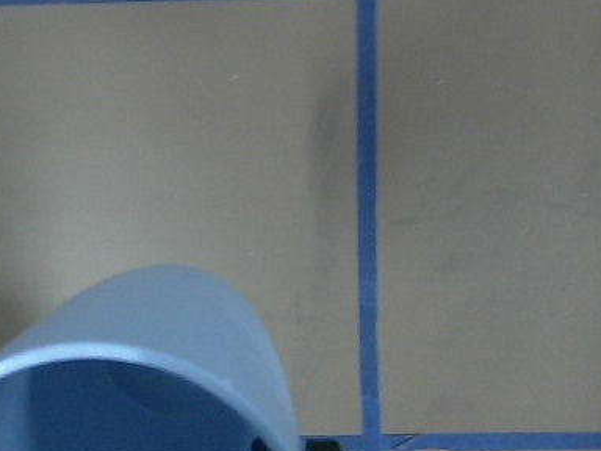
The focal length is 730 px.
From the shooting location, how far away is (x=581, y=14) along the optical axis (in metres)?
0.364

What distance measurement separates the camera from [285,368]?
38.4 centimetres

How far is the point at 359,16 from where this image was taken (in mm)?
359

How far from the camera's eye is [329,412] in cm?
38.8

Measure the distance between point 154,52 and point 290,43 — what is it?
2.66 inches

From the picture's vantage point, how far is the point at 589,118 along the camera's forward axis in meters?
0.372

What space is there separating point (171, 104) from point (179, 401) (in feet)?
0.578

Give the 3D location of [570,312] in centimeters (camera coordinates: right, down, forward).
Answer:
(13.8, 4.5, 38.6)

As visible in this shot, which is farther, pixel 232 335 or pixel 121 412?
pixel 121 412

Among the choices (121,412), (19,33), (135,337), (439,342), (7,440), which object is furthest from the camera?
(439,342)

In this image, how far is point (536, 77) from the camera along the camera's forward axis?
1.206 ft

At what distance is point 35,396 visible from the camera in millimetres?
189

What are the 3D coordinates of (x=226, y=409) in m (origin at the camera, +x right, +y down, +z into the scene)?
(-0.024, 0.058, 0.230)

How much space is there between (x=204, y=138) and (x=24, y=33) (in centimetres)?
10.3

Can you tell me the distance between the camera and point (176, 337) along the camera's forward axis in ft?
0.466

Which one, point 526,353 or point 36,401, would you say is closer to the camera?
point 36,401

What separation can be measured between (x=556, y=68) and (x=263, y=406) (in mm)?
288

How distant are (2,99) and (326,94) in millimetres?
163

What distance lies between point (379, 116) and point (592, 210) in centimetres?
11.8

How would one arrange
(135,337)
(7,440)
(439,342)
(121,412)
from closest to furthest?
(135,337), (7,440), (121,412), (439,342)

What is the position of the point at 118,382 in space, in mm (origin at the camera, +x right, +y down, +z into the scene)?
(-59, 51, 231)

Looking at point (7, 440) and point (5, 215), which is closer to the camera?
point (7, 440)

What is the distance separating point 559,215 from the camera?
37.8 centimetres
